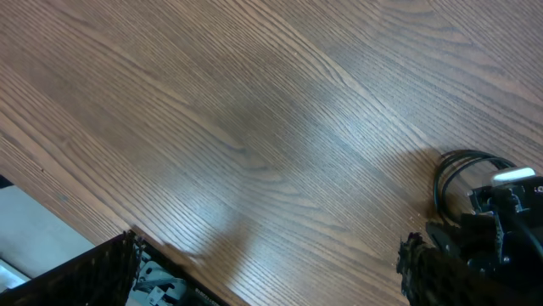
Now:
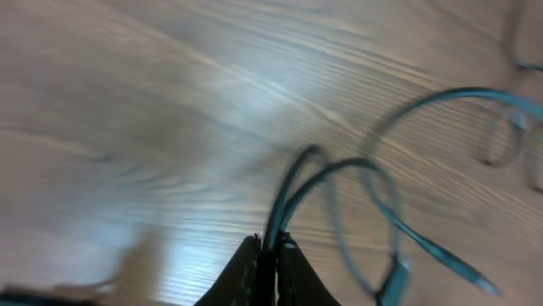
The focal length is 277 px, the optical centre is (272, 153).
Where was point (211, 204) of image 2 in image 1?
[311, 222]
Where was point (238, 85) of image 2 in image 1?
[377, 119]
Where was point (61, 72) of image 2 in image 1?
[231, 69]
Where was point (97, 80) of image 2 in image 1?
[255, 82]
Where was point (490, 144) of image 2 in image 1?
out of view
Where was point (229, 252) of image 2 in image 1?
[311, 275]
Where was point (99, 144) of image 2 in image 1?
[237, 137]
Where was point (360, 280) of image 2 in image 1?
out of view
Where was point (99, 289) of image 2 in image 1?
[193, 260]
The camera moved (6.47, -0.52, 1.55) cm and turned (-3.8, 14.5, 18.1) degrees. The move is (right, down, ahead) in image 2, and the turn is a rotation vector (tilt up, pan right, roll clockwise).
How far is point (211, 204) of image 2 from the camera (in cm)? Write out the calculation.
Match in image 1: (311, 222)
Lens distortion: small
With the camera's turn undone = (311, 222) rotated by (3.8, -14.5, -18.1) degrees = (258, 198)
Disparity in x = 258 - 211 = 47 px
Pixels from centre = 258 - 272 = -14 px
Depth = (focal length * move right - pixels from centre * move ahead) / disparity = (277 * 6.47 - (-14) * 1.55) / 47 = (1792.19 - (-21.7)) / 47 = 1813.89 / 47 = 38.6 cm
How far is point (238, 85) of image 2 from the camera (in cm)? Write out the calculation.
Match in image 1: (377, 119)
Lens distortion: small
With the camera's turn undone = (377, 119) rotated by (3.8, -14.5, -18.1) degrees = (287, 84)
Disparity in x = 287 - 238 = 49 px
Pixels from centre = 287 - 272 = 15 px
Depth = (focal length * move right - pixels from centre * move ahead) / disparity = (277 * 6.47 - 15 * 1.55) / 49 = (1792.19 - 23.25) / 49 = 1768.94 / 49 = 36.1 cm
